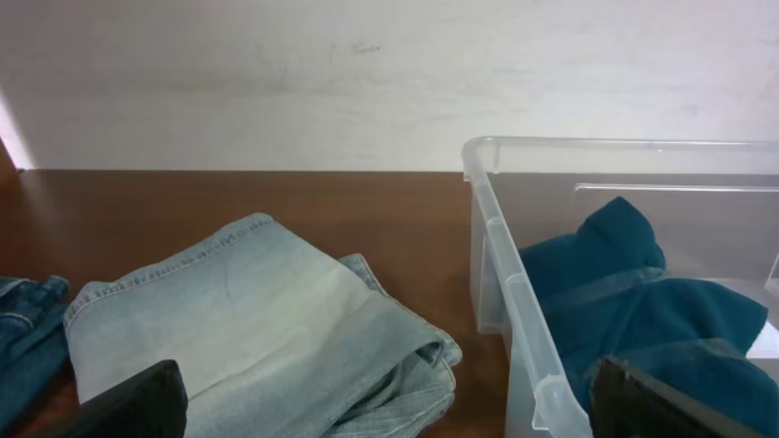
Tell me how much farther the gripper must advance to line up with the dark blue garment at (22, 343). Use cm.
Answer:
14.5 centimetres.
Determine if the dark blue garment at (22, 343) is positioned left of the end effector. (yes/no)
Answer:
Yes.
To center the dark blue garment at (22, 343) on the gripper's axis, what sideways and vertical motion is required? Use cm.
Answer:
24.8 centimetres left and 11.7 centimetres down.
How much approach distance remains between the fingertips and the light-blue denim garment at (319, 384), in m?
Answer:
0.109 metres.
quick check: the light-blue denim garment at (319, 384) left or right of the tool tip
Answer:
Left.
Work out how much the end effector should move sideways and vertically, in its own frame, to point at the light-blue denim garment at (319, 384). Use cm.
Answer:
4.1 centimetres left and 11.4 centimetres down.
